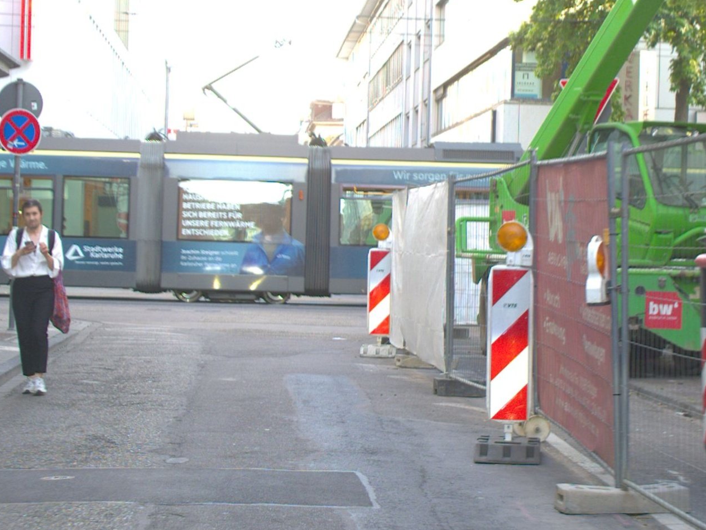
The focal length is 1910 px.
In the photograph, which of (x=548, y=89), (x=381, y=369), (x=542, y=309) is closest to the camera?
(x=542, y=309)

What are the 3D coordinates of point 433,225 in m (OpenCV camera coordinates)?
(0.82, -0.40, 19.51)

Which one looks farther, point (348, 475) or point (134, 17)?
point (134, 17)

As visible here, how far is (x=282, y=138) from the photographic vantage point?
39351mm

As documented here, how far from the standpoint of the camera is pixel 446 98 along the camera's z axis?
229 ft

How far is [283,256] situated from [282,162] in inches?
75.2

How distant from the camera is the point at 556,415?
1330 centimetres

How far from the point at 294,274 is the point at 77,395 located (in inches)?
882

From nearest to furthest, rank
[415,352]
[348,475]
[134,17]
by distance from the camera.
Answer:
[348,475], [415,352], [134,17]

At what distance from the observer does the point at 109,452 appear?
41.0 feet

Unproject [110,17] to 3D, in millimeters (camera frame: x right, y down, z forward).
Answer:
(-7082, -7177, 55585)

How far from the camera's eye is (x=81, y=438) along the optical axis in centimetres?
1306

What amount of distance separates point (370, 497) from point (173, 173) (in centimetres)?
2872

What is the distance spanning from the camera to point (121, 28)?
5929 cm

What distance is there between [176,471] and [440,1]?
2561 inches

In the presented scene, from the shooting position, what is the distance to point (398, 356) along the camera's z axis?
22.8 m

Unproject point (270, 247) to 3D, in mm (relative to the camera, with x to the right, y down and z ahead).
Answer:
(-1674, -346, 38977)

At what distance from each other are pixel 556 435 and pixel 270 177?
2561 cm

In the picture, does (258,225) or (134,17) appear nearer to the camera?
(258,225)

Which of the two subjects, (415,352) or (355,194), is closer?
(415,352)

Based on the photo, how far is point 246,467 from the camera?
1187 centimetres

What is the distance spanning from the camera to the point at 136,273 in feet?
127

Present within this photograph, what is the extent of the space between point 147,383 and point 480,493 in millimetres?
7055
